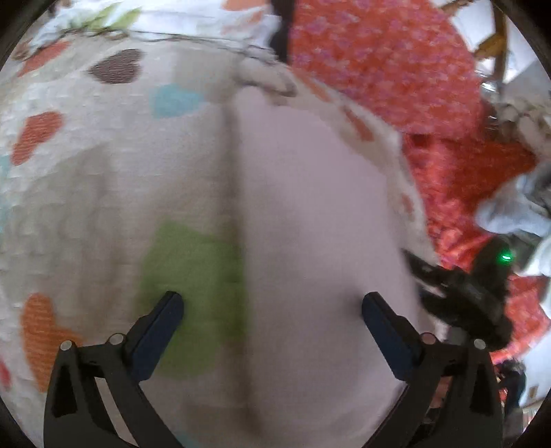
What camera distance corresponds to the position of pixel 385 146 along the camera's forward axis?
375 mm

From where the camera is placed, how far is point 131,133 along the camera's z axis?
0.12 m

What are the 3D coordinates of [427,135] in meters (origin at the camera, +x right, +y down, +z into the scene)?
(0.470, -0.290, 0.471)

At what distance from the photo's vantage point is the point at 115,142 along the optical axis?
0.11 m

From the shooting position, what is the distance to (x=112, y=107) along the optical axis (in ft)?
0.39

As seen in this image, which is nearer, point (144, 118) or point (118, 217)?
point (118, 217)

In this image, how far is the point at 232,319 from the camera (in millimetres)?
115

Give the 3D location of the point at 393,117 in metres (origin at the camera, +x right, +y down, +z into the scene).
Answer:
(0.337, -0.317, 0.462)

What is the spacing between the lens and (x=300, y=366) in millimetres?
108

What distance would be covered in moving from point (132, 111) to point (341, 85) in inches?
17.77

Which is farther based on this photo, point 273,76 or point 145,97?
point 273,76

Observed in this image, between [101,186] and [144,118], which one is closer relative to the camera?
[101,186]

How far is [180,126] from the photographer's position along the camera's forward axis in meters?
0.15

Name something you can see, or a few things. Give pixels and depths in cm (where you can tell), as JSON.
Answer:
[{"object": "pale pink folded garment", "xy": [320, 221]}, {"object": "quilted bedspread", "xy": [103, 193], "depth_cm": 10.1}, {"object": "green heart", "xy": [193, 293], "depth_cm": 11.0}]

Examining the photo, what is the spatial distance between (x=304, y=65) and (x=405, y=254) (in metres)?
0.42

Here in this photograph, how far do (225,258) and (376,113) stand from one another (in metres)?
0.56

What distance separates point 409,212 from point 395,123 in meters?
0.33

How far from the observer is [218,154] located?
0.15 m
